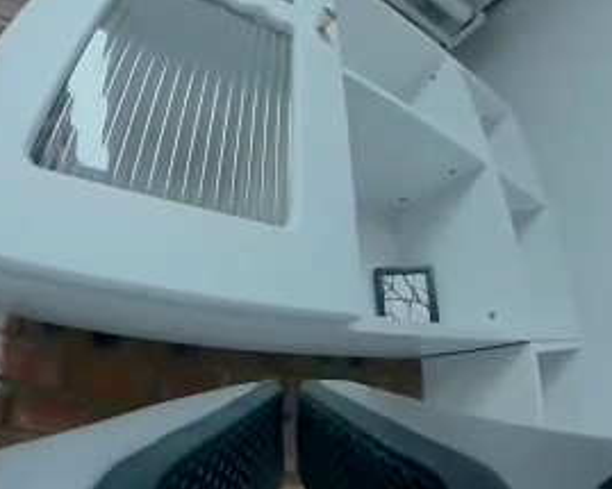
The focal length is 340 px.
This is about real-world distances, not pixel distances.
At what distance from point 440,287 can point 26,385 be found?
0.67 meters

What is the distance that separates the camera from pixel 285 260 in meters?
0.22

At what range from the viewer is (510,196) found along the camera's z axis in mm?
692

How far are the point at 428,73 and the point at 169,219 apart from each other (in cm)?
78.3

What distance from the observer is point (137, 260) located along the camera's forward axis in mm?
173

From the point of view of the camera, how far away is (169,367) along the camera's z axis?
453 mm

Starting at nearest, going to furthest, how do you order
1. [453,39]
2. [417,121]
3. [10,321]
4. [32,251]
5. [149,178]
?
[32,251], [149,178], [10,321], [417,121], [453,39]

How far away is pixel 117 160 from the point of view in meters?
0.20

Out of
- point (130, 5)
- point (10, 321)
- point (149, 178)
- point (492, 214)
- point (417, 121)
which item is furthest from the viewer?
point (492, 214)

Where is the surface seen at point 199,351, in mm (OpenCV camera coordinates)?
(-156, 160, 485)

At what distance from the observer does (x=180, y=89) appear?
0.24m

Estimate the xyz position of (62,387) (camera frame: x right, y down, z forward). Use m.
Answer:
(-0.305, 0.189, 0.364)

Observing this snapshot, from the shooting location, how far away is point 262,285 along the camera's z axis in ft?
0.68

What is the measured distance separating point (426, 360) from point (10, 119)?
69.9cm

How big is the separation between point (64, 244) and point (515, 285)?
594 mm

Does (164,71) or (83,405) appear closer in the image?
(164,71)

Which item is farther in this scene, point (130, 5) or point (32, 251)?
point (130, 5)

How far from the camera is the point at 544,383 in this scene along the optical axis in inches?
25.80

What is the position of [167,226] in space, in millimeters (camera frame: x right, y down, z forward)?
(-80, -10, 188)

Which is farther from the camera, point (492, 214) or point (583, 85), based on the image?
point (583, 85)

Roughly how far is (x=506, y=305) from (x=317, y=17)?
51.1cm

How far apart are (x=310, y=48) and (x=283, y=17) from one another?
0.156 feet

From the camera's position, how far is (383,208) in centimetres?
73.7
